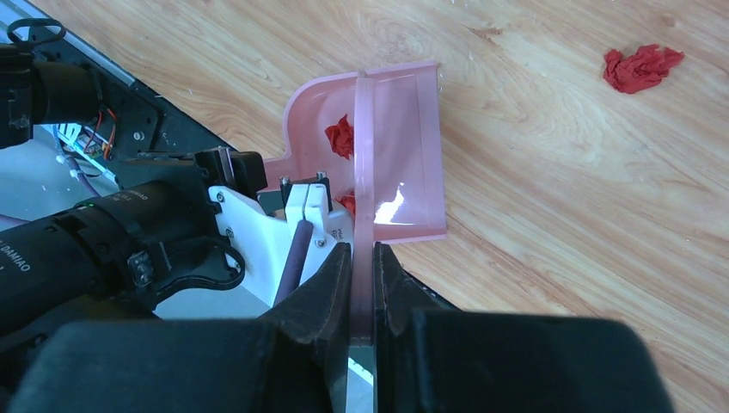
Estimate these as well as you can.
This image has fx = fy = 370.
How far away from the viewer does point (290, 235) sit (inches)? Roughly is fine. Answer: 6
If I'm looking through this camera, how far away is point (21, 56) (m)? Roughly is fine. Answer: 0.33
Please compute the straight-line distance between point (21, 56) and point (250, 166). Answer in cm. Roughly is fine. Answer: 30
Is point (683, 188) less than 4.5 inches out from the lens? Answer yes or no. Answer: no
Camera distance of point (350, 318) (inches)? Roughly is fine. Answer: 4
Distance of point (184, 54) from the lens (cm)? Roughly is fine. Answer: 37
